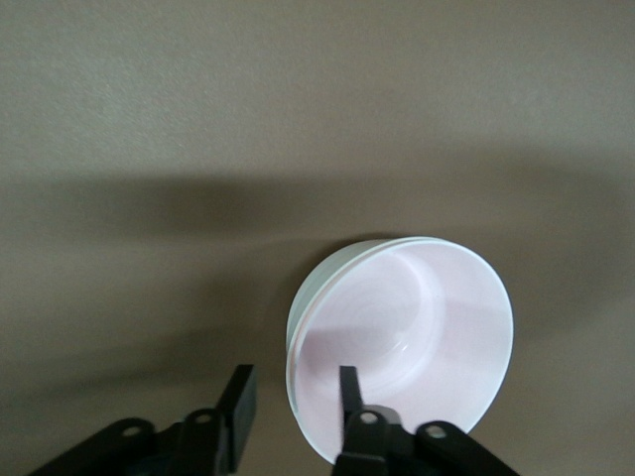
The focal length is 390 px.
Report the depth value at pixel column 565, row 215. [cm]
26.3 cm

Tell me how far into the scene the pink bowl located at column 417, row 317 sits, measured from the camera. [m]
0.221 m

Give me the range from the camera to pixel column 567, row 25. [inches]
9.0 in

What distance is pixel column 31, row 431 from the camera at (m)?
0.183 m

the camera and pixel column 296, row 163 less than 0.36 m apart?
yes

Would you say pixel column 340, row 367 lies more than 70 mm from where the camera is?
yes

